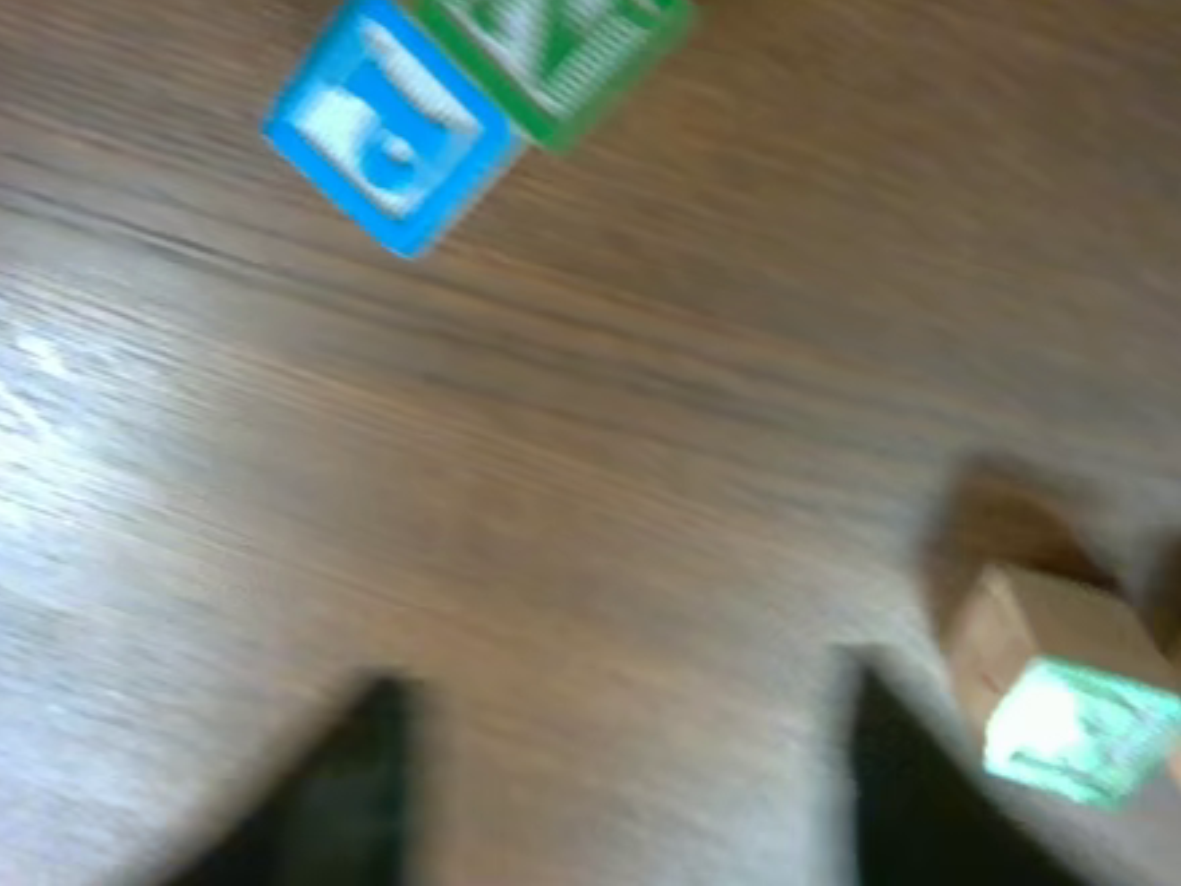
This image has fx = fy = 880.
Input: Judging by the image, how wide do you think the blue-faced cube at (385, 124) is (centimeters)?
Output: ~3cm
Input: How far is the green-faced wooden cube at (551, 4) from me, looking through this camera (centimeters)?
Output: ~12cm
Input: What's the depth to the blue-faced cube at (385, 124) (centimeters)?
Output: ~13cm
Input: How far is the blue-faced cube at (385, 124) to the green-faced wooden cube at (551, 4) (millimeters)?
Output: ~31mm
